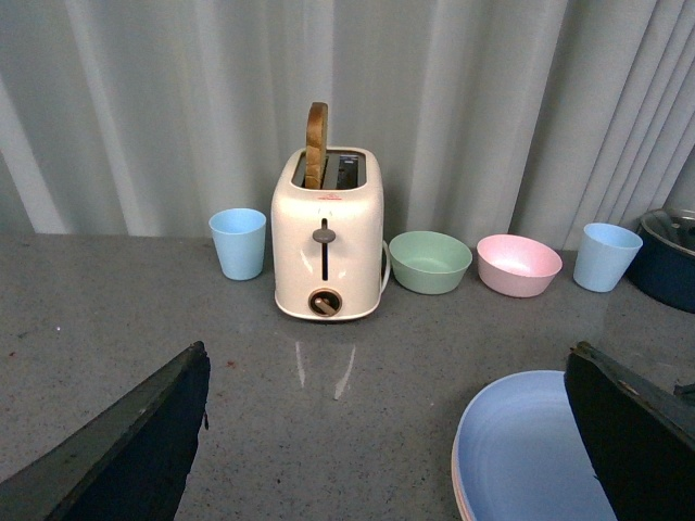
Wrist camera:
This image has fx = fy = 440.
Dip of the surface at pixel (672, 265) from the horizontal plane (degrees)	85°
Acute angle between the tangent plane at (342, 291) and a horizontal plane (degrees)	86°
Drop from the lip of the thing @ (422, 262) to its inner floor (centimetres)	3.6 centimeters
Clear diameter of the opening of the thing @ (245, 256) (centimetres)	7.9 centimeters
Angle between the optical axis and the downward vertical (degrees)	60°
